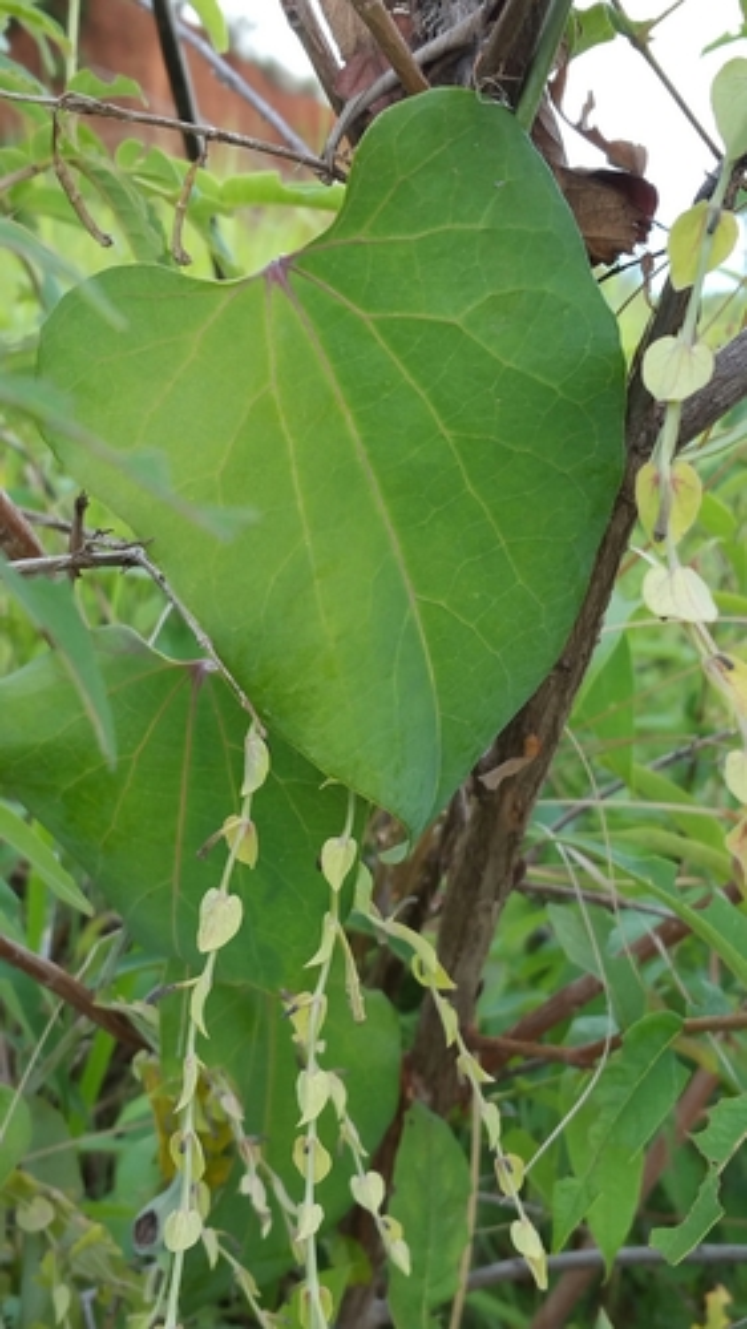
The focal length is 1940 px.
Operator: Edge to edge, how wide is the large green leaf at pixel (376, 450)?
A: 58 mm B: 165 mm C: 98 mm
Robot: C
Operator: Report the point-to-point distance between the large green leaf at pixel (376, 450) and the green plant stem at pixel (687, 336).
A: 30 mm B: 62 mm C: 14 mm
Robot: B
Operator: Which is farther out, the bare branch at pixel (392, 81) or the small green leaf at pixel (695, 240)?
A: the small green leaf B: the bare branch
Robot: B
Operator: For my lab report, what is the width of the small green leaf at pixel (695, 240)? A rough figure will do.
Robot: 13 mm
